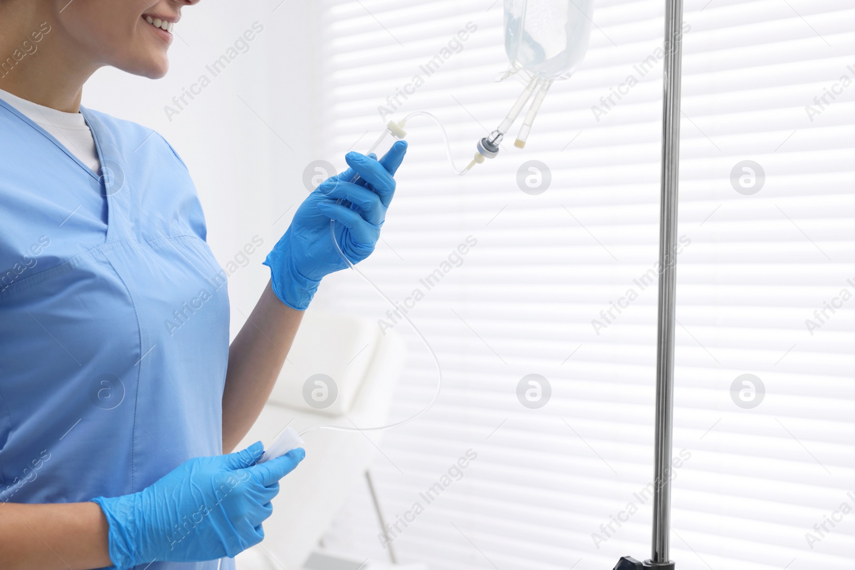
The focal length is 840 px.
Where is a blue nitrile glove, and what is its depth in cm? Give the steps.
Location: (350, 226)
Edge pixels: (276, 296), (403, 142)
Size in the image = sqrt((403 - 276)^2 + (296 - 142)^2) = 200 px
Actual size ≈ 20.0 cm
Distance from the camera = focal length * actual size / size in the image = 840 * 20.0 / 200 = 84.0 cm
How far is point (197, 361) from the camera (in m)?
0.741
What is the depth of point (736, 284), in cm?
122.8
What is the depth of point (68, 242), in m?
0.671
